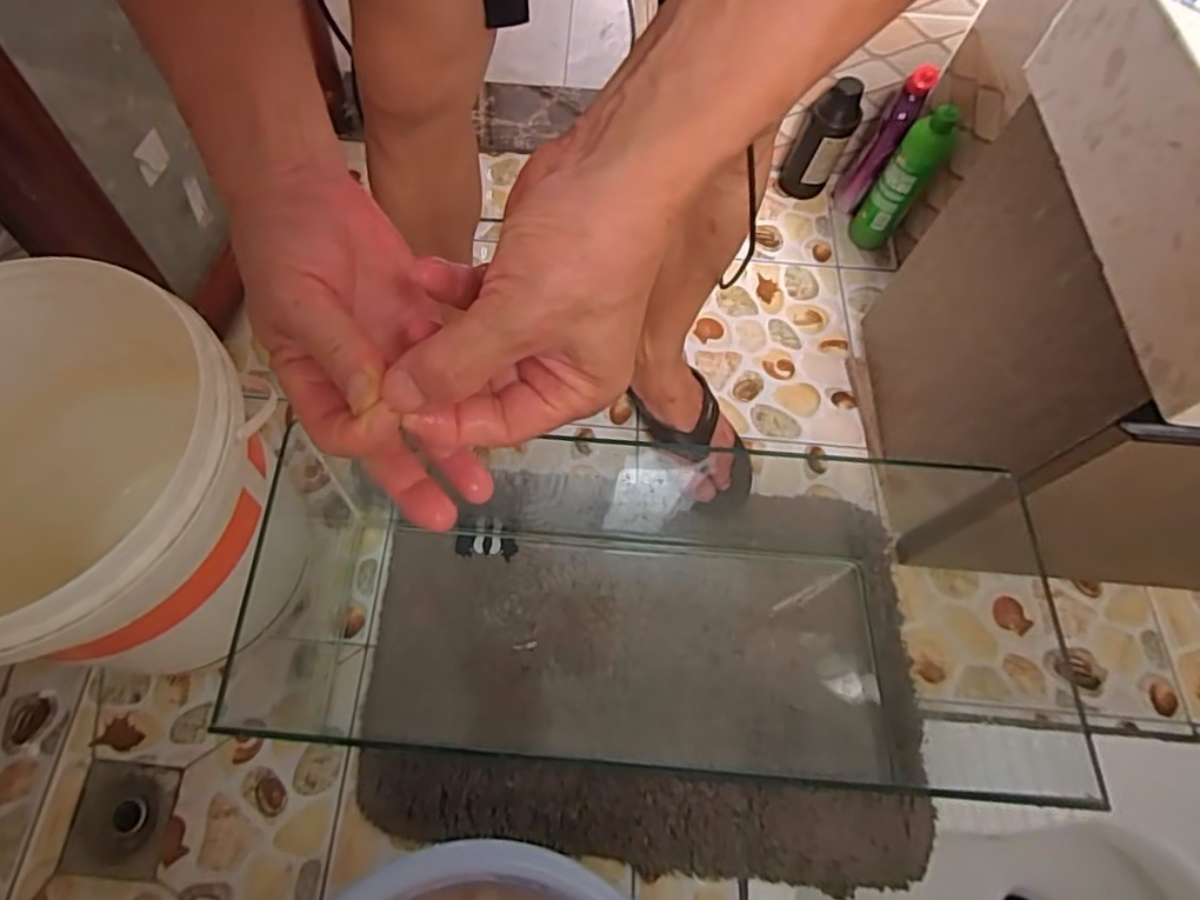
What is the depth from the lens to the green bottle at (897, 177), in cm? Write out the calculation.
Edges: (955, 107), (856, 247)
Actual size across the view ≈ 24.2 cm
Apparent size = √((955 − 856)² + (247 − 107)²) = 171 px
Focal length ≈ 690 px
Distance from the camera = focal length × actual size / apparent size = 690 × 24.2 / 171 = 97.6 cm
